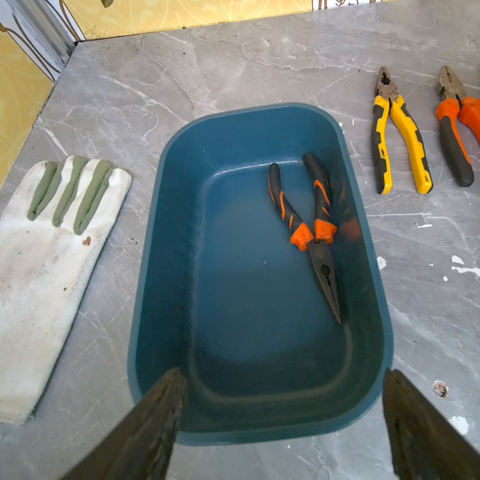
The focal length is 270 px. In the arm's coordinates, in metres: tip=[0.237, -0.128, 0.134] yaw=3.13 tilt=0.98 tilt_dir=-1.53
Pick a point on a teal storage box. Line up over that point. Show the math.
Teal storage box: pixel (282, 372)
Where the gripper would land: (292, 387)
Gap right in the image ≈ -0.007 m
Gap up in the image ≈ 0.010 m
Image right, in the arm's axes = (cos(yaw), sin(yaw)) = (cos(3.13), sin(3.13)) = (-1.000, 0.012)
Image up, in the arm's axes = (-sin(yaw), cos(yaw)) = (-0.012, -1.000)
Move = gap right · image right + gap up · image up = -0.007 · (-1.000, 0.012) + 0.010 · (-0.012, -1.000) = (0.007, -0.010) m
New position = tip + move = (0.237, -0.128) + (0.007, -0.010) = (0.244, -0.138) m
Length of the move = √(0.007² + (-0.010)²) = 0.012 m
Lined up before the move (within 0.02 m)? 0.012 < 0.02, so yes
